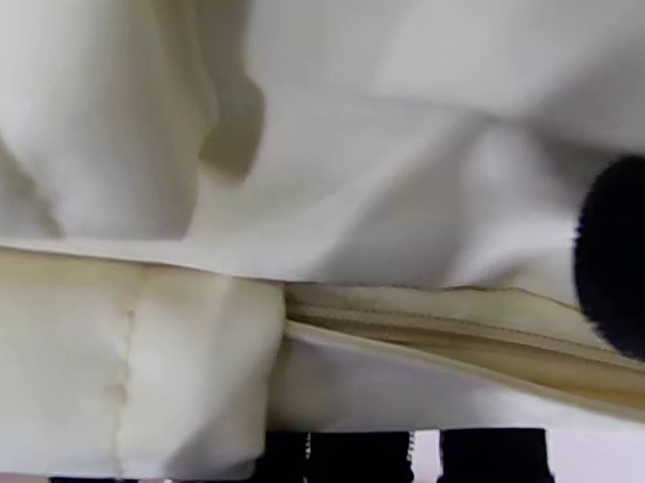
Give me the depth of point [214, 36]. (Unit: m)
approximately 0.079 metres
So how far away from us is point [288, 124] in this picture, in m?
approximately 0.087 metres
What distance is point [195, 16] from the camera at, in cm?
approximately 7.7 centimetres
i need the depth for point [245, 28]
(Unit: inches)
approximately 3.1 inches
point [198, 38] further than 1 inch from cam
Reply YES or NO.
YES
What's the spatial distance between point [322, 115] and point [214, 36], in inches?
approximately 0.7 inches
